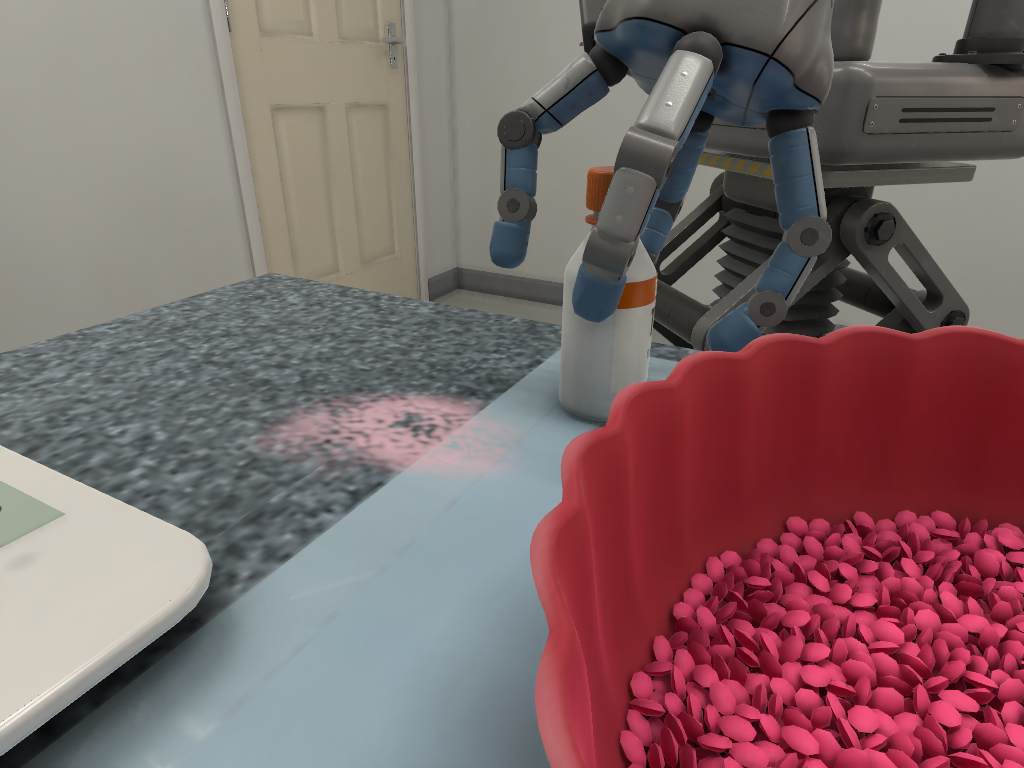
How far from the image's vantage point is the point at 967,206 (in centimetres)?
198.5

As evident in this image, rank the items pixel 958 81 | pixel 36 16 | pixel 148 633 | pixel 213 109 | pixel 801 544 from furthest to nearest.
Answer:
1. pixel 213 109
2. pixel 36 16
3. pixel 958 81
4. pixel 801 544
5. pixel 148 633

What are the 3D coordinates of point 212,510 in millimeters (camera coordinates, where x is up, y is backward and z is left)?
(-41, -204, 97)

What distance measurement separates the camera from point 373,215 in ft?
7.919

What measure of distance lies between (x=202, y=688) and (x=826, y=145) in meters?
0.575

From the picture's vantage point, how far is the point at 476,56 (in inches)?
100.78

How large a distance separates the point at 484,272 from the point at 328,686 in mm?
2835

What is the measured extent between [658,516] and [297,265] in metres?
2.171

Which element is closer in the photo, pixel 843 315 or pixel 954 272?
pixel 954 272

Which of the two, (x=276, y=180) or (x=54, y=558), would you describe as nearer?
(x=54, y=558)

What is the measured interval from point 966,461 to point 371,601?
0.565ft

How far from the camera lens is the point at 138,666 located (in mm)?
149

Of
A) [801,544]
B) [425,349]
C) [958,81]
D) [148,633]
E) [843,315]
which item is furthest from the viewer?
[843,315]

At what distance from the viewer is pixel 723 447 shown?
0.166m

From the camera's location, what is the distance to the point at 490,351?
1.075ft

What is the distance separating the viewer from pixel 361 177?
2314 mm

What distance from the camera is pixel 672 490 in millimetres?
153

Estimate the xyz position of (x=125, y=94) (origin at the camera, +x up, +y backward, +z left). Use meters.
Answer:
(0.701, -1.531, 0.936)

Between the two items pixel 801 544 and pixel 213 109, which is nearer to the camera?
pixel 801 544

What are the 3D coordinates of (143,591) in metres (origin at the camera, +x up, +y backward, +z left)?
(-0.048, -0.146, 0.085)

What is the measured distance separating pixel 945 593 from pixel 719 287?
0.697 metres

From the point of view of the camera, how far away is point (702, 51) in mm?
193

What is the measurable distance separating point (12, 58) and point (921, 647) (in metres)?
1.795
